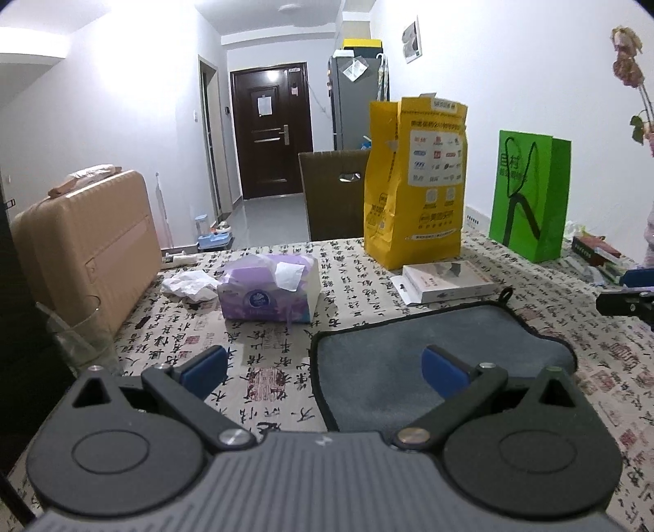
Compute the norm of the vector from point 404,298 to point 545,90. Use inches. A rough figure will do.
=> I'd say 40 inches.
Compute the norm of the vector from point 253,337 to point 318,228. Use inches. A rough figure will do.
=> I'd say 34 inches.
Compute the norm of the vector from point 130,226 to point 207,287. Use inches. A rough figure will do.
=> I'd say 8 inches.
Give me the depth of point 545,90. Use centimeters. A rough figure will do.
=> 74 centimeters.
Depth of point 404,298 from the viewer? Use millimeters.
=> 461 millimeters or so.
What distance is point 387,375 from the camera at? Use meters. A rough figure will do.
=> Estimated at 0.31 meters.
